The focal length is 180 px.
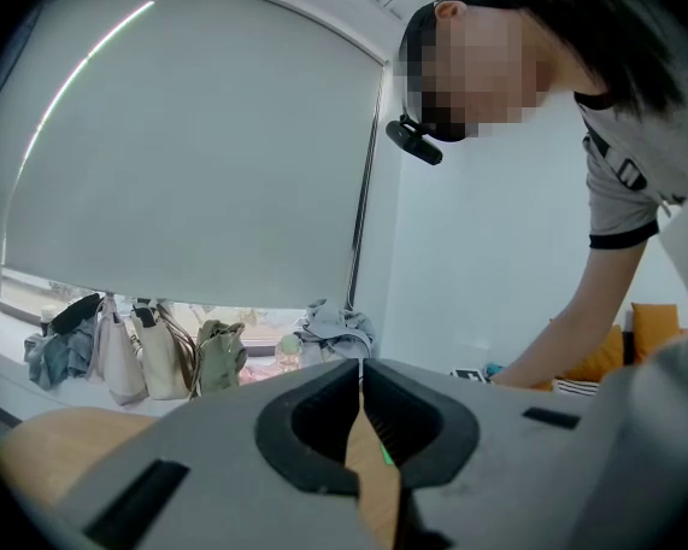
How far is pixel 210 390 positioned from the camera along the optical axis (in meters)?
0.43

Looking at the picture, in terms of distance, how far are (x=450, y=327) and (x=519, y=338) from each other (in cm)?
61.4

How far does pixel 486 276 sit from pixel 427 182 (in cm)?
97.2

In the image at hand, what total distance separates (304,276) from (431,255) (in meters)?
0.73

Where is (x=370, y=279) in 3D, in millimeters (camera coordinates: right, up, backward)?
(134, -22, -910)

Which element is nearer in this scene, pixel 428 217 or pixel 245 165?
pixel 245 165

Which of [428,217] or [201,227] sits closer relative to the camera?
[201,227]

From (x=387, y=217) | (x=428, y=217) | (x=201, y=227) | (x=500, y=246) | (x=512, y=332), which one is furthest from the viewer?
(x=500, y=246)

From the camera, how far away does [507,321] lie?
1.10 metres

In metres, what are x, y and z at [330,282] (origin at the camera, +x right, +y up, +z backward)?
(-0.068, -0.041, -0.929)

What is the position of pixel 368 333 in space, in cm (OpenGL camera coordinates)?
(10.8, -26.8, -80.2)

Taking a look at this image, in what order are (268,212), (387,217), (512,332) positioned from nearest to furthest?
(268,212), (387,217), (512,332)

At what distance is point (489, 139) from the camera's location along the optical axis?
1204 millimetres

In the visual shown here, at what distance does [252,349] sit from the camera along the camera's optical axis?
2.502ft

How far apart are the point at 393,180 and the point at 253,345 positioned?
1060mm

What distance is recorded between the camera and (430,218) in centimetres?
97.1

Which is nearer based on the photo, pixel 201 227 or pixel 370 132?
pixel 201 227

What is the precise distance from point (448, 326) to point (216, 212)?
58.51 inches

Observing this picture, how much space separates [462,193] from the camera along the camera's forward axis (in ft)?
4.13

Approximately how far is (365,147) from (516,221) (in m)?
1.33

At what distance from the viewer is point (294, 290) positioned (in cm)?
82.2

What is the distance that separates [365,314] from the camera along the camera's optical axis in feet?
2.97

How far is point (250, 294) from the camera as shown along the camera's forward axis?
2.340 ft
